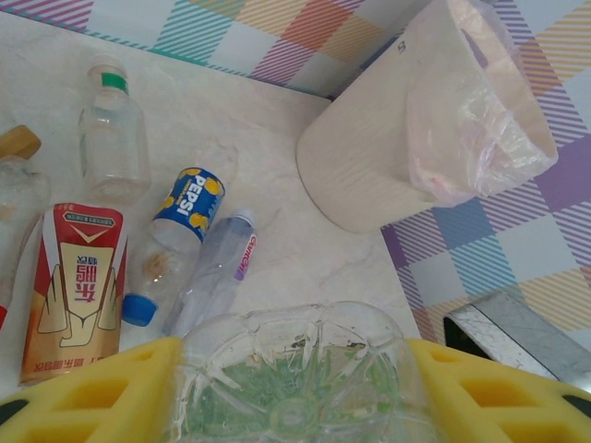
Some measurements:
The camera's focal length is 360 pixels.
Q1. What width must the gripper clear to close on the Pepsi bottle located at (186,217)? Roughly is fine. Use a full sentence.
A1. The breadth of the Pepsi bottle located at (186,217) is about 6 cm.

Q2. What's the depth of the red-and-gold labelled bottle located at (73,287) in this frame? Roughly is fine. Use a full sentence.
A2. From where the picture was taken, the red-and-gold labelled bottle located at (73,287) is about 27 cm away.

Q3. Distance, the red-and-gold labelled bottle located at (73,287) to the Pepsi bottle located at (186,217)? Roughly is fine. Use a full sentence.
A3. The Pepsi bottle located at (186,217) lies at a distance from the red-and-gold labelled bottle located at (73,287) of about 12 cm.

